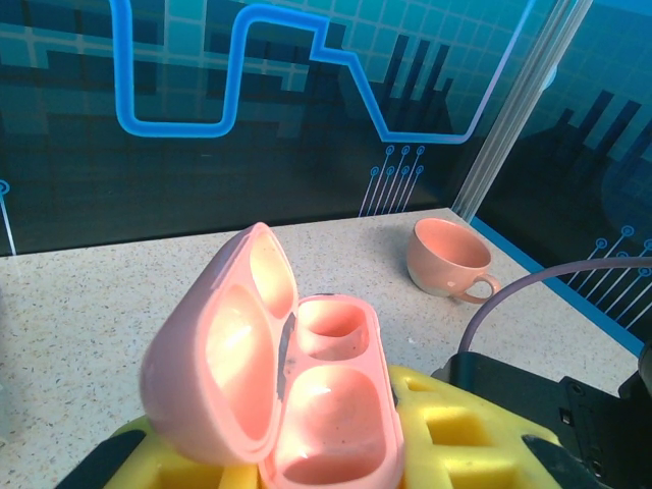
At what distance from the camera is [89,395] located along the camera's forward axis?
0.34 meters

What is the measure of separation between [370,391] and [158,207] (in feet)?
1.61

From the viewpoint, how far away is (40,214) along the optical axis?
0.43 m

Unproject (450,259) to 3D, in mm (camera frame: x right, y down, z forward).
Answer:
(191, 24, 608)

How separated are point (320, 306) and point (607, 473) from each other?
0.13 m

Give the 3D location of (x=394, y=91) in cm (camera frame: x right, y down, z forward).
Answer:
(10.3, -22.8, 59.1)

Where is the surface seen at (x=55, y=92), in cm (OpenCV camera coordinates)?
(-25.8, -14.5, 37.5)

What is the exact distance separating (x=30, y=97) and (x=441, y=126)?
23.01 inches

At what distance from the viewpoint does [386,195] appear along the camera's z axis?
0.73 meters

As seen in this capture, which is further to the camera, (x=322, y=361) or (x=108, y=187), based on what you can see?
(x=108, y=187)

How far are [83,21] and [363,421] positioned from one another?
1.420 ft

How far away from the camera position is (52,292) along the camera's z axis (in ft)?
1.35

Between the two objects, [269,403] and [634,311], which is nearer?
[269,403]

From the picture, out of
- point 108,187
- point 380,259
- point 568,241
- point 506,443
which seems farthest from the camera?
point 568,241

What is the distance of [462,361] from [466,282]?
15.21 inches

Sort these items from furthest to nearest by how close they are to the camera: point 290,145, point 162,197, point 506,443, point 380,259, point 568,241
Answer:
point 568,241
point 380,259
point 290,145
point 162,197
point 506,443

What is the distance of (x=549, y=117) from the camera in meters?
0.71

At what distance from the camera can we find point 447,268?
0.52 m

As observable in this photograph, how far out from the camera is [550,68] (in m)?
0.68

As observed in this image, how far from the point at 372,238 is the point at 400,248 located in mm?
50

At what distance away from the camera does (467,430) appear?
0.225 ft

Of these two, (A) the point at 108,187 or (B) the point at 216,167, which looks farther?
(B) the point at 216,167

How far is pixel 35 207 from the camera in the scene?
0.42 metres
